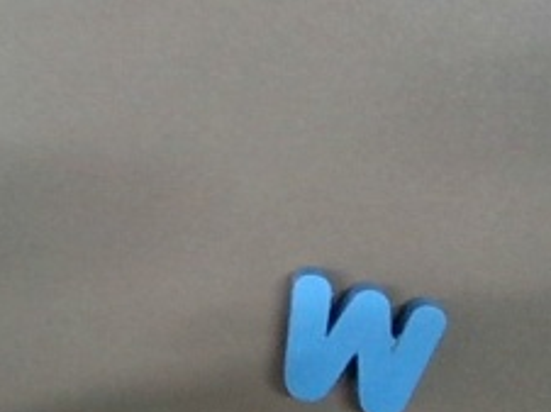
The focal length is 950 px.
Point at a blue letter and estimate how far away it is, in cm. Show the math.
Position in the image: (391, 347)
Edges: (288, 331), (424, 367)
Apparent size = √((424 - 288)² + (367 - 331)²) = 141 px
True size ≈ 3.5 cm
Distance = focal length × true size / apparent size = 950 × 3.5 / 141 = 23.6 cm
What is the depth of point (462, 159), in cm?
23.7
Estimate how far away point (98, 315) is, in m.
0.24
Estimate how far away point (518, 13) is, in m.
0.23
